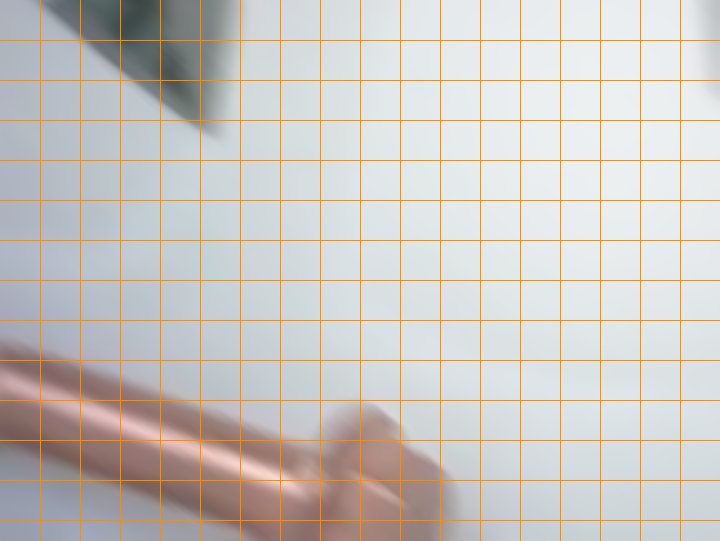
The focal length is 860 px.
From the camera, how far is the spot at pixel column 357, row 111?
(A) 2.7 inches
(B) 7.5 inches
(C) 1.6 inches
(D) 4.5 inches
B
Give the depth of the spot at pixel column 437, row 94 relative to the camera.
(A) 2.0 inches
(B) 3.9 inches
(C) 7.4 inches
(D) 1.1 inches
C
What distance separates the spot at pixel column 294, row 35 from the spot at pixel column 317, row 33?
0.2 inches
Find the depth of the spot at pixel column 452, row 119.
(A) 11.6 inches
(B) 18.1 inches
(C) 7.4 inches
C
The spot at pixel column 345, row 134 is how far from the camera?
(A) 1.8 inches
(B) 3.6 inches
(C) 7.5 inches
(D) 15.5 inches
C
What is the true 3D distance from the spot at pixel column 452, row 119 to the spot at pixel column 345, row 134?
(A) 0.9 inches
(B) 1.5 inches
A
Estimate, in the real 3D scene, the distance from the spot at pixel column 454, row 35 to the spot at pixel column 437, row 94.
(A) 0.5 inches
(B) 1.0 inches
A
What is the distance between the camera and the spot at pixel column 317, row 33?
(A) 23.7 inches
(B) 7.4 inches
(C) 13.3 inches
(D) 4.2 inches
B
